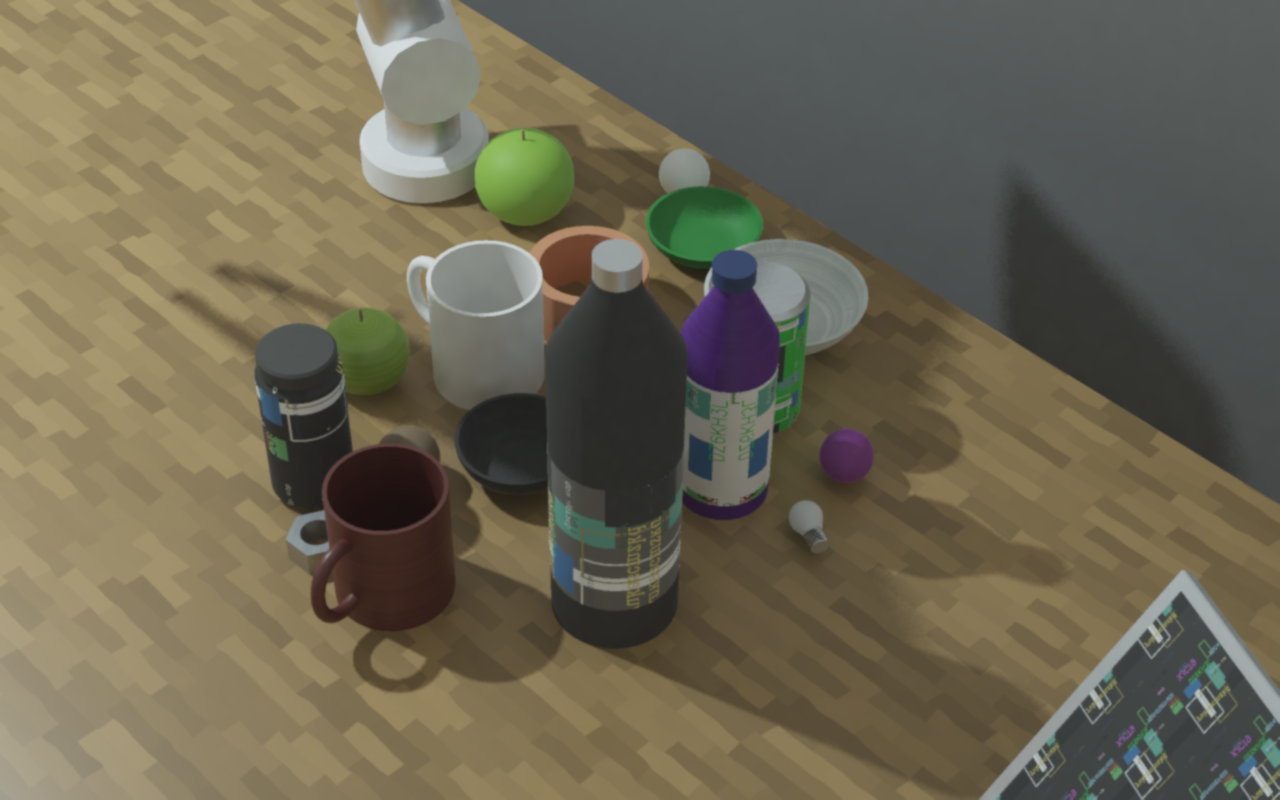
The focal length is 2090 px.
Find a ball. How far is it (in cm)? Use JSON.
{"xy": [683, 170], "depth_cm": 173.9}
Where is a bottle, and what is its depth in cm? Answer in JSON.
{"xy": [615, 457], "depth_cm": 129.1}
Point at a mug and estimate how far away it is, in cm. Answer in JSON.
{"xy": [386, 562], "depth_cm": 137.9}
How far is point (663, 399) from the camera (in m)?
1.271
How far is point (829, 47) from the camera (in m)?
1.953
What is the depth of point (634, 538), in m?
1.345
